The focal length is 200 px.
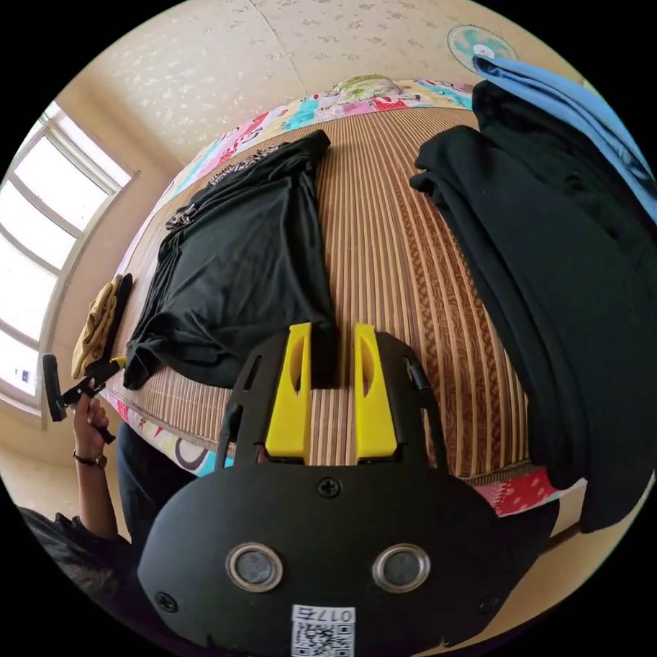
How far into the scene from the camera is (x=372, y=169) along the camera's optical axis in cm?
29.2

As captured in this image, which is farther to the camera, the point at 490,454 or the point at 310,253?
the point at 310,253

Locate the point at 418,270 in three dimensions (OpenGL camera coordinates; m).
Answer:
(0.096, 0.063, -0.198)

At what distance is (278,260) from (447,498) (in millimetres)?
277

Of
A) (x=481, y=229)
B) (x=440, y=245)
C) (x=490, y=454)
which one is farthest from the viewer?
(x=440, y=245)

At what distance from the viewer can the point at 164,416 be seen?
0.798ft

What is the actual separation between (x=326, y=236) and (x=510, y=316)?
0.768ft

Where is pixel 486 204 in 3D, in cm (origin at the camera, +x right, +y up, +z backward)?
(13.5, 10.7, -12.2)

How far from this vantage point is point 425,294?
0.613ft

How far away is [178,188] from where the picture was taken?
2.497ft

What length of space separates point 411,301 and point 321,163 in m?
0.376

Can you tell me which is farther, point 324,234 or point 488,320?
point 324,234

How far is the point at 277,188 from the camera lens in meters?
0.326

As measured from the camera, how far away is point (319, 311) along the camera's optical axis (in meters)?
0.208

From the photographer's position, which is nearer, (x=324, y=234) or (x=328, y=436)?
(x=328, y=436)

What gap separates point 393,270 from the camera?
20.7 cm

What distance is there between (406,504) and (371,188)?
14.15 inches

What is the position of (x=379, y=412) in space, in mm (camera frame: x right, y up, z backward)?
(19, -31, -70)

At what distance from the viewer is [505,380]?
135mm

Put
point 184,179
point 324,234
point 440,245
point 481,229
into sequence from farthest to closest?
point 184,179, point 324,234, point 440,245, point 481,229

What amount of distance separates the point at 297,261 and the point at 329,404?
0.574ft

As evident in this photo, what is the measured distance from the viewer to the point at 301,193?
303mm

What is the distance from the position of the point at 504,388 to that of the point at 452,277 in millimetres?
120
